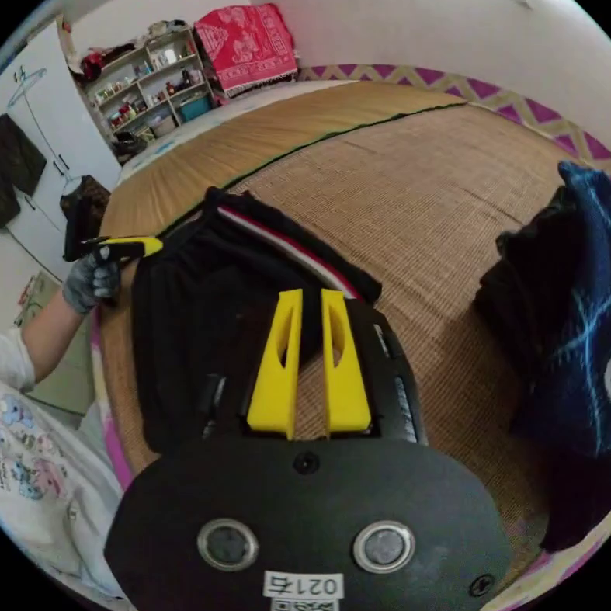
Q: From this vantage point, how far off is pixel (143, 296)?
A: ~32.2 cm
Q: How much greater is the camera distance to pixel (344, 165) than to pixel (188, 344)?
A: ~15.7 cm
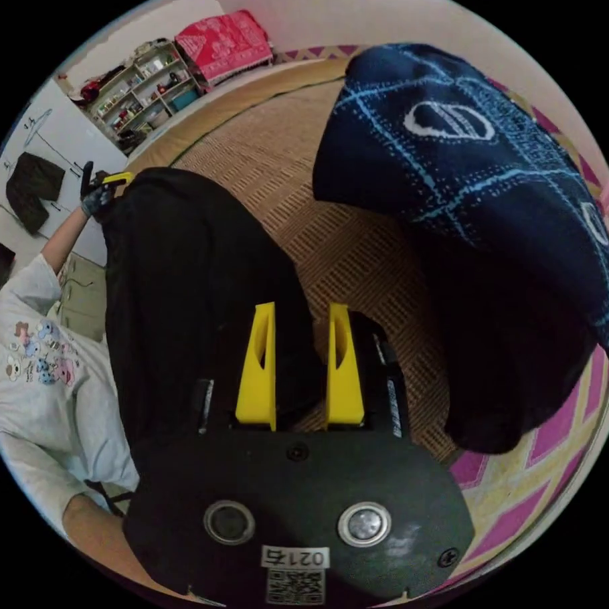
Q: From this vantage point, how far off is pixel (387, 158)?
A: ~8.8 cm
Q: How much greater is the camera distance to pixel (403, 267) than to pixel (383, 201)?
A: ~8.0 cm
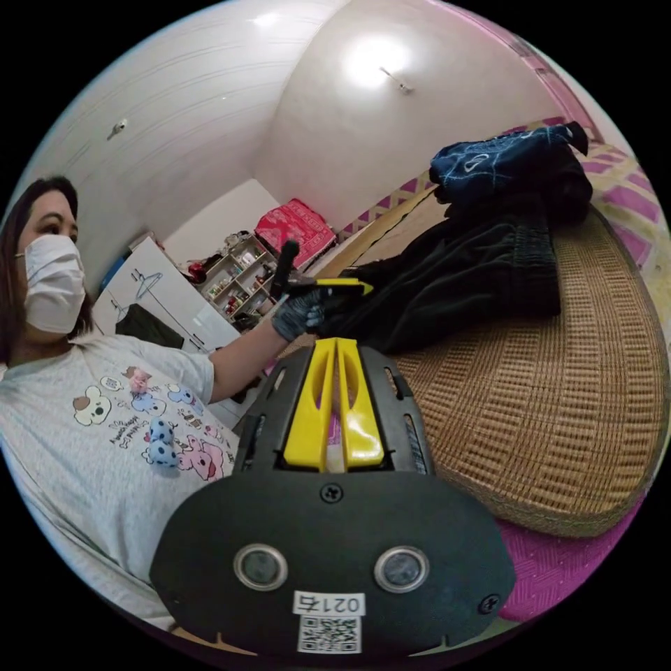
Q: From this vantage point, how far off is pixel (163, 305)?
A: ~177.4 cm
